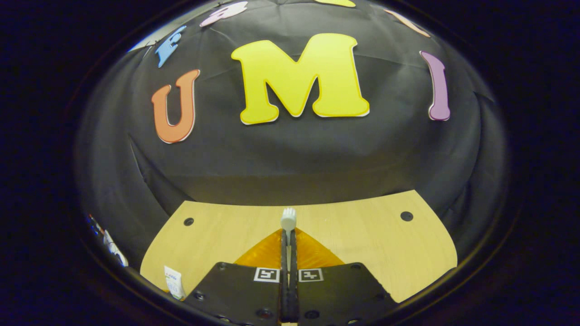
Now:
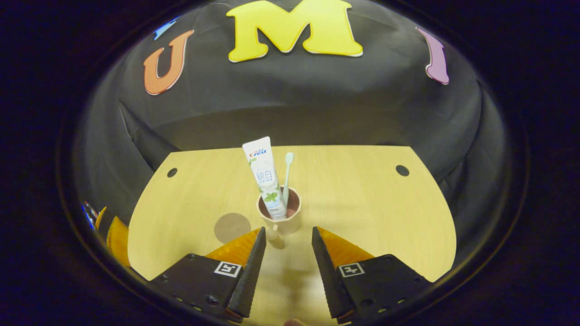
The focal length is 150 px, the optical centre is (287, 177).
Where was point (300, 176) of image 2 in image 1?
[312, 233]
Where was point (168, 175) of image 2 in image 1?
[185, 224]
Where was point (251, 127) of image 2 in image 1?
[265, 190]
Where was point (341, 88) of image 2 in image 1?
[350, 151]
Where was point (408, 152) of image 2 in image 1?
[412, 197]
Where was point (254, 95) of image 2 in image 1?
[268, 161]
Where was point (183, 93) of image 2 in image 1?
[197, 149]
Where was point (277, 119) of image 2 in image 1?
[291, 183]
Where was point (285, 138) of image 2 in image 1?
[298, 198]
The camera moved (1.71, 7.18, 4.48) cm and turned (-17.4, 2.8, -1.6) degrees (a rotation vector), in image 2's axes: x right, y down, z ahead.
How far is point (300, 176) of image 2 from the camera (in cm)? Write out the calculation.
Match in image 1: (312, 233)
Lens distortion: too large to triangulate
Depth by eye ≈ 38.6 cm
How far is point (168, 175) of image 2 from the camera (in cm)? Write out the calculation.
Match in image 1: (185, 224)
Lens distortion: too large to triangulate
Depth by eye ≈ 43.3 cm
